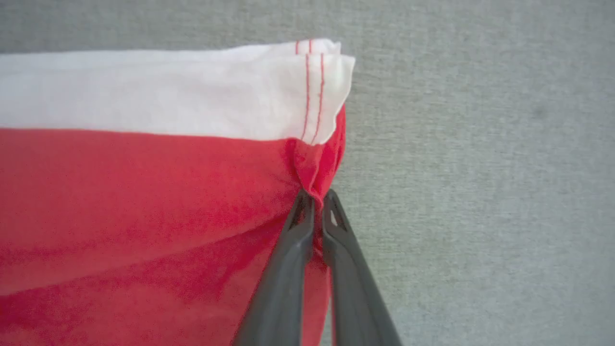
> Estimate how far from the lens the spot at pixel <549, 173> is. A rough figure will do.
5 in
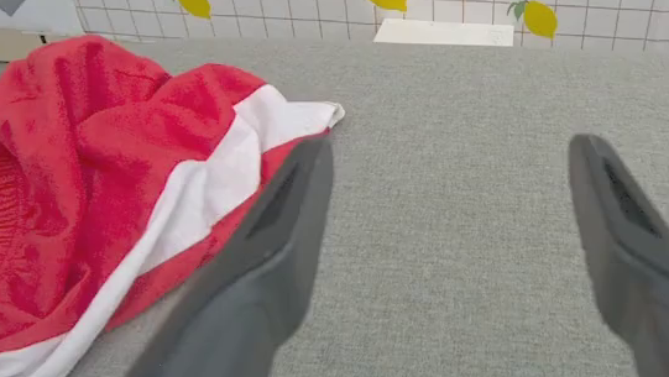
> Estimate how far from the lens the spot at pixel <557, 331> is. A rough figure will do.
10 in
